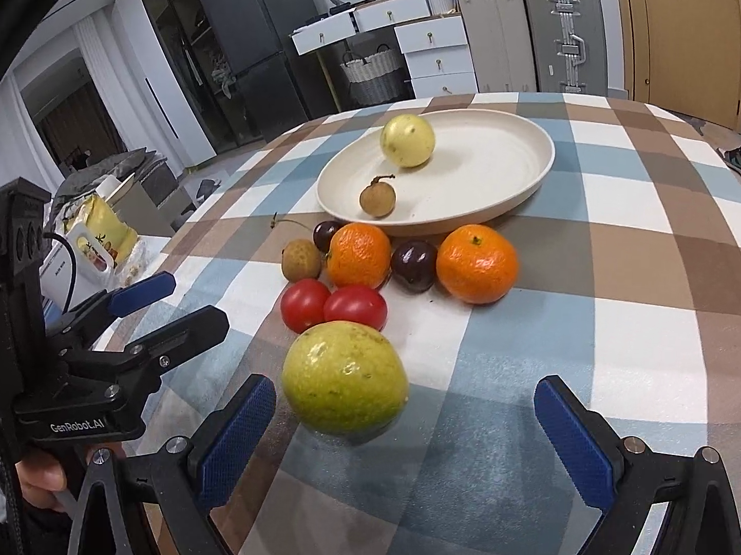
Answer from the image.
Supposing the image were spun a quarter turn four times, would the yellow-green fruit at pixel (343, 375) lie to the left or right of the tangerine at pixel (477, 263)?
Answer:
left
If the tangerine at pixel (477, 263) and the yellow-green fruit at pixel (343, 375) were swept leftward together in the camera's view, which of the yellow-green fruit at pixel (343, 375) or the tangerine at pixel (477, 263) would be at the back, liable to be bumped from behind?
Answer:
the tangerine
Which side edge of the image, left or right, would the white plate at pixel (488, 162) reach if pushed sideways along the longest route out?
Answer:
left
